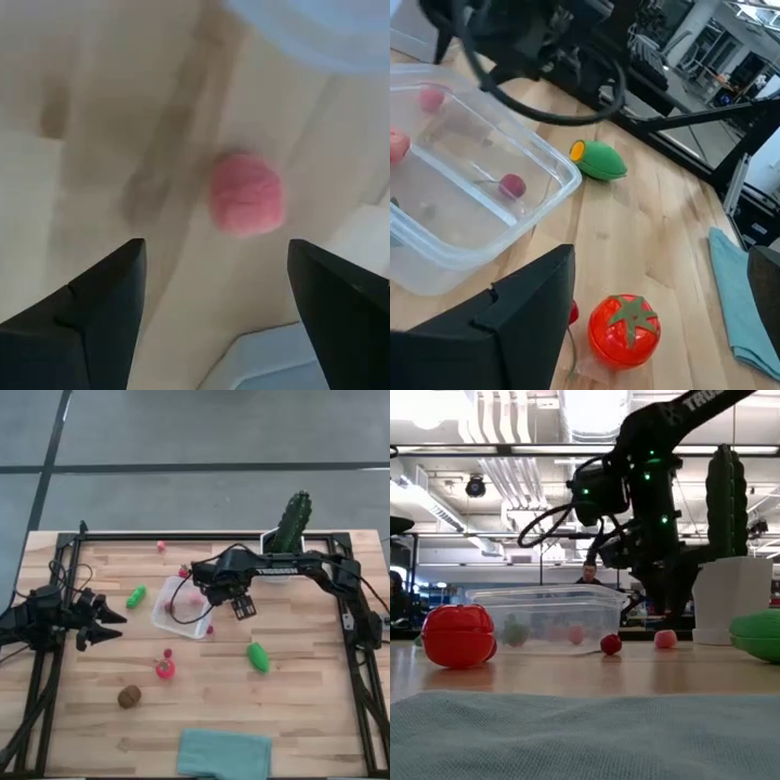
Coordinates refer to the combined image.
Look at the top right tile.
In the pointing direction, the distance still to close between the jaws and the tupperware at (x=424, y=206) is one hundred sixty-nine millimetres.
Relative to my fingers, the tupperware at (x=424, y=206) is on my left.
